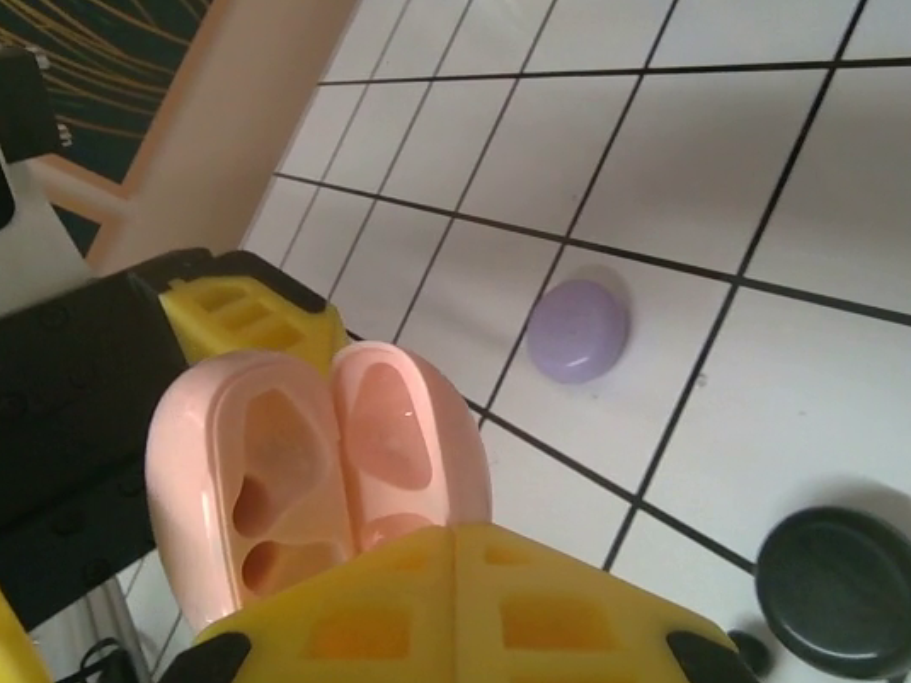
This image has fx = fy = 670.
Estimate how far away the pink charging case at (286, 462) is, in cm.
9.8
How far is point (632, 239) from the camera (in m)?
0.32
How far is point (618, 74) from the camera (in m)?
0.37
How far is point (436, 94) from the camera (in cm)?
50.2
